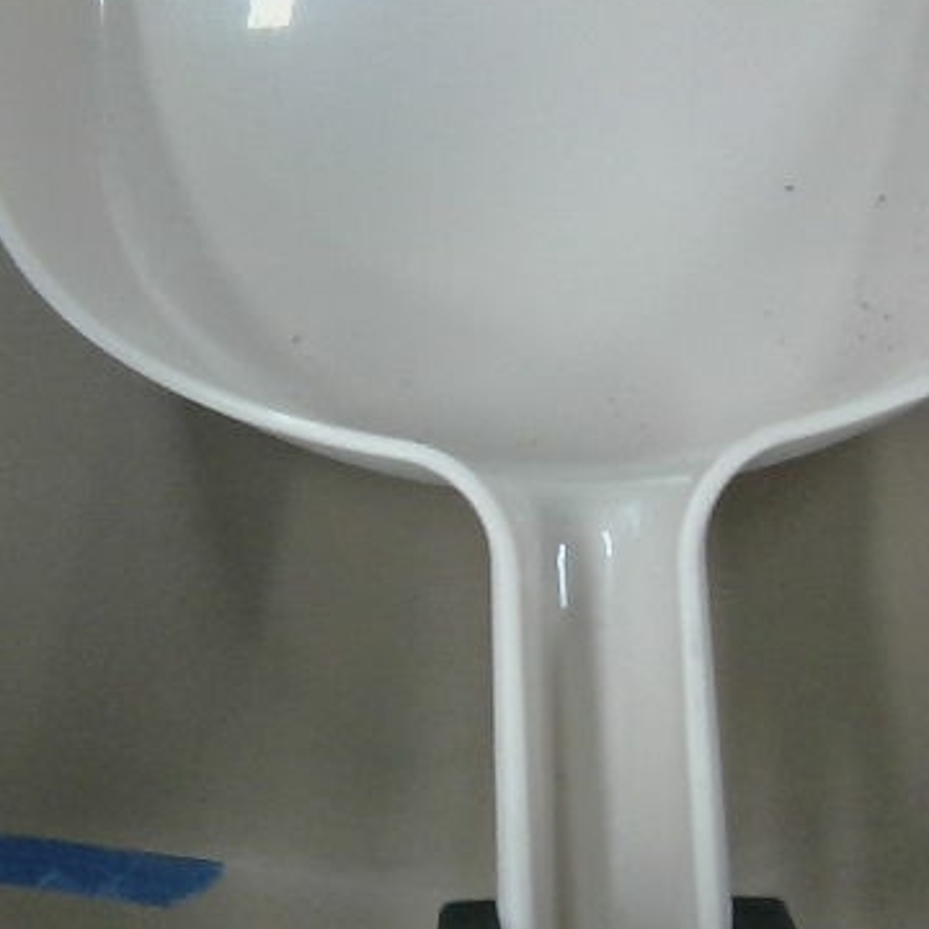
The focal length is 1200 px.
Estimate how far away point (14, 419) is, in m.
0.263
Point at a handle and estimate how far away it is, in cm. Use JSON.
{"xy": [605, 729], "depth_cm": 16.3}
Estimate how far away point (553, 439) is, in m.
0.234
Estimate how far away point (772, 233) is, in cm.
24.3
